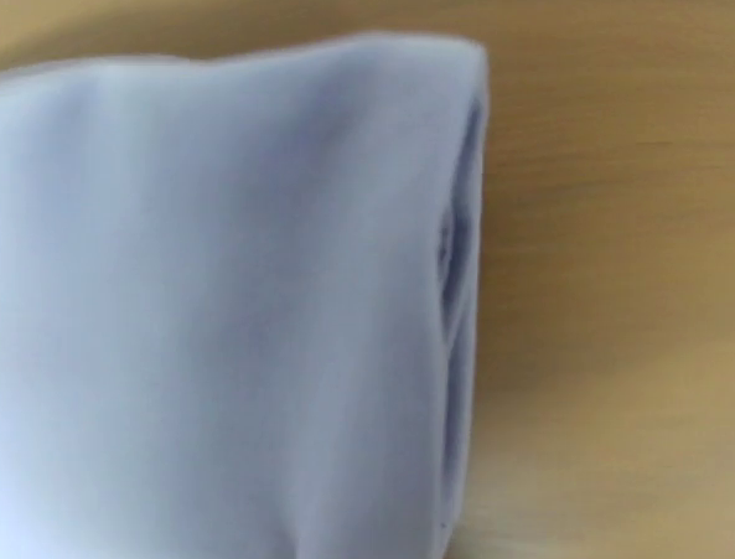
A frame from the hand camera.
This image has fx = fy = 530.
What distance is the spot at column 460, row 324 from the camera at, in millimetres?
I'd estimate 114 mm.

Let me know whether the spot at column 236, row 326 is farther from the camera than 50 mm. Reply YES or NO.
YES

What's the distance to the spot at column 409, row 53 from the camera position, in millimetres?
It's about 110 mm away.

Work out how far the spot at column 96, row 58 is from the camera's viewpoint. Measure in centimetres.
Maybe 10.9 cm.

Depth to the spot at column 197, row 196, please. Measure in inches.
It's roughly 4.3 in from the lens.

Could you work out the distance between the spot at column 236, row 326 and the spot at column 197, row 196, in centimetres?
I'd say 3.0 cm.

